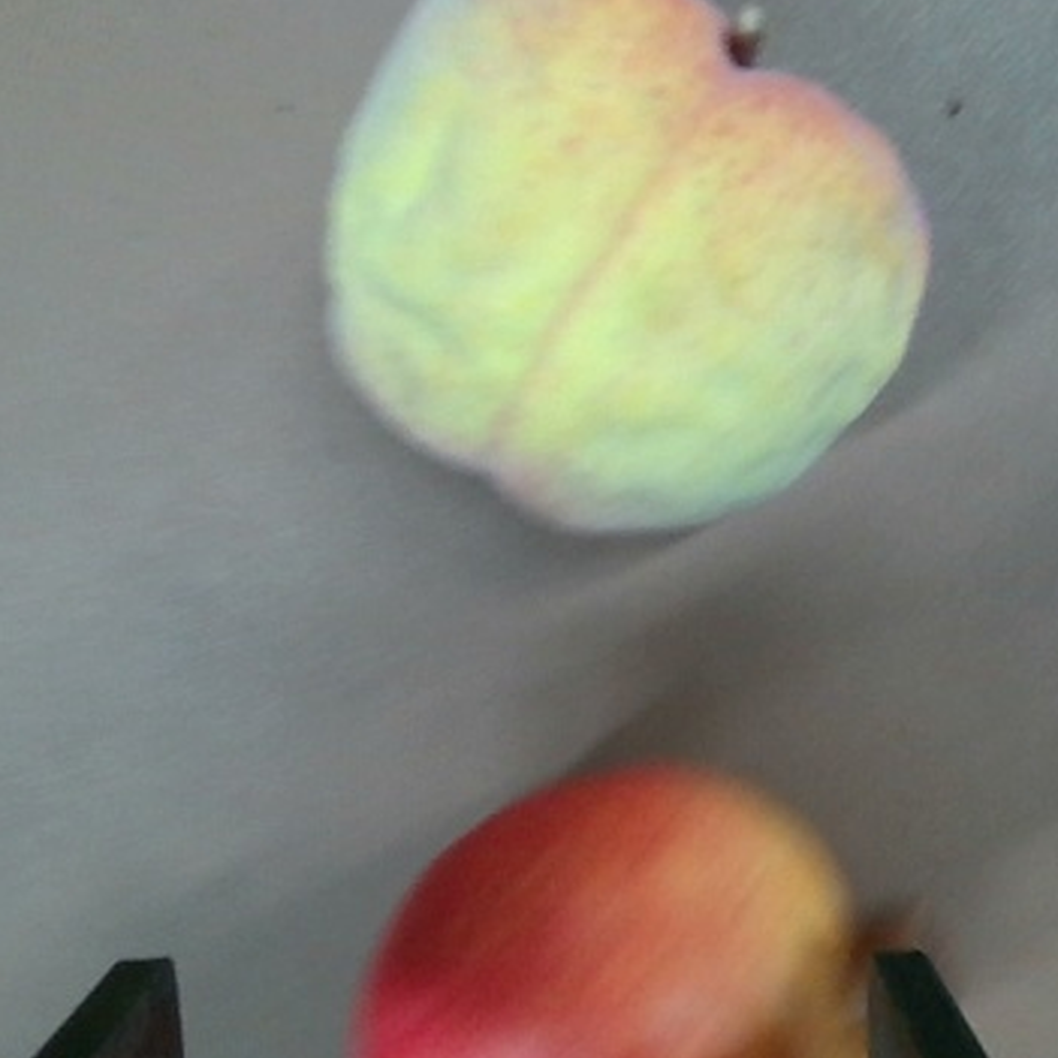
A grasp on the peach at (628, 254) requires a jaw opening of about 2.7 inches.
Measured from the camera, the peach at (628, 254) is 4.9 inches away.
